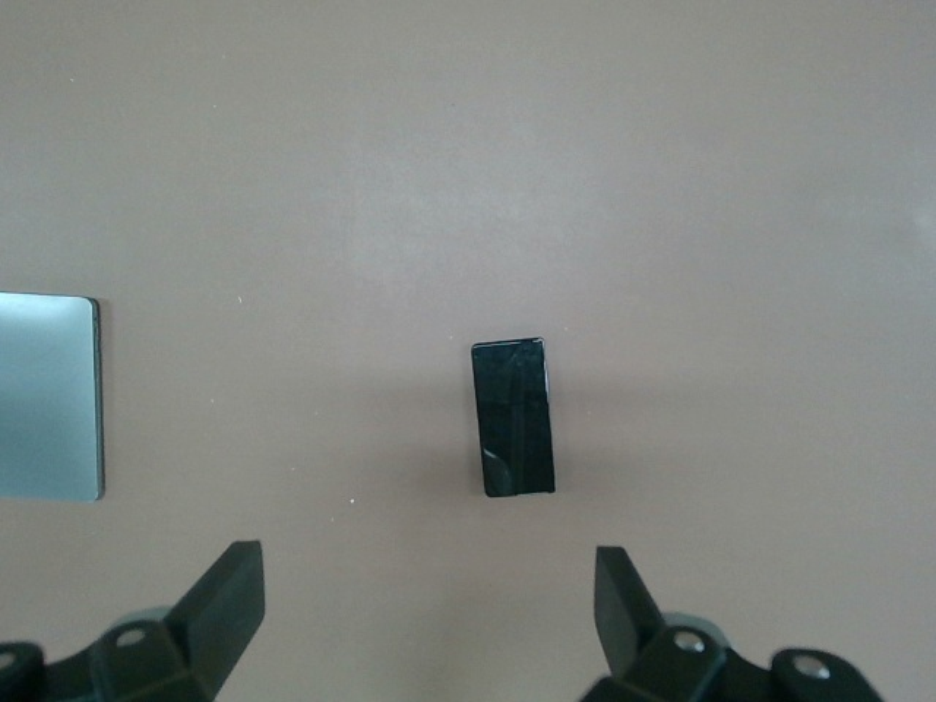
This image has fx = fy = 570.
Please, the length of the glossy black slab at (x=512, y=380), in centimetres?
15.4 centimeters
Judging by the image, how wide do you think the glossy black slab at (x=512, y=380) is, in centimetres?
6.9 centimeters
